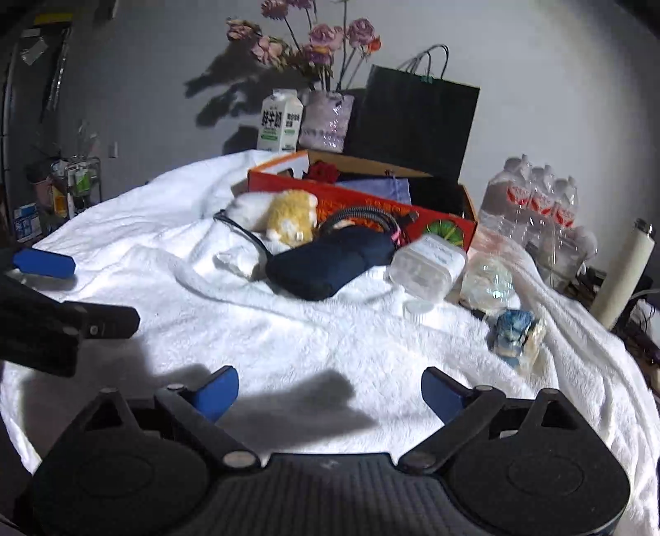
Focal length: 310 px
**Is the spot at pixel (x=228, y=230) nearer to the camera than the spot at pixel (x=386, y=365), or the other way round?**
The spot at pixel (x=386, y=365).

**Is the spot at pixel (x=206, y=209) nearer to the camera than the spot at pixel (x=254, y=291), or the other way round?**
The spot at pixel (x=254, y=291).

**Is the spot at pixel (x=553, y=273) nearer to the camera than the spot at pixel (x=153, y=430), or the other way round?**
The spot at pixel (x=153, y=430).

**What's the distance to the spot at pixel (x=313, y=280) from the camera position?**
24.1 centimetres.

**What's the straight distance from the spot at pixel (x=553, y=273) over to the spot at pixel (x=313, y=280)?**
37.3 centimetres.

